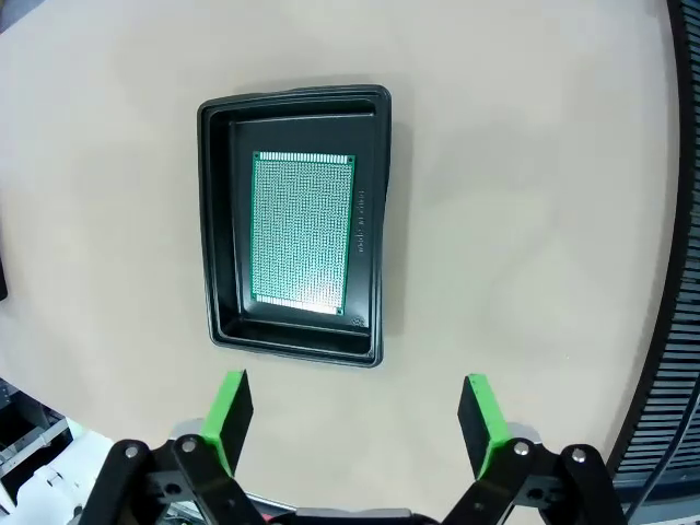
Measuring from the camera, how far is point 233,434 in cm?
11.1

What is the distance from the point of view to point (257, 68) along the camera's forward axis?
0.27 m

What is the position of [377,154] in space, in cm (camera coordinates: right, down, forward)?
(1.7, -7.4, 23.6)

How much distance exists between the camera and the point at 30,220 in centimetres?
37.8

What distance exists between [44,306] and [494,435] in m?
0.54

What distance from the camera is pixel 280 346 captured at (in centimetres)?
29.2

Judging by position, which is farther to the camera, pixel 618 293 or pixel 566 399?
pixel 566 399

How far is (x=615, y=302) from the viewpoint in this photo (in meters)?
0.25

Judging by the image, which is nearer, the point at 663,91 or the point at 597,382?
the point at 663,91

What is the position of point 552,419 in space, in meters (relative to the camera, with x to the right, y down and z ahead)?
(0.169, 0.122, 0.281)

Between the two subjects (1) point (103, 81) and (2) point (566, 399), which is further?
(1) point (103, 81)

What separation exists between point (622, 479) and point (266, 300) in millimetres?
356

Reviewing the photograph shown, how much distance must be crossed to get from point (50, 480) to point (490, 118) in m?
0.86

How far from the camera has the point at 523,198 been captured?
0.812 ft

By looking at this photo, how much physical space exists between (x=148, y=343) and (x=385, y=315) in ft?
0.82

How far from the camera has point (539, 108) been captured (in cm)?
22.8

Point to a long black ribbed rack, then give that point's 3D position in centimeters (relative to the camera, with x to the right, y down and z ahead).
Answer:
(672, 361), at (24.8, 6.8, 22.3)

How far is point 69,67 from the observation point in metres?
0.31
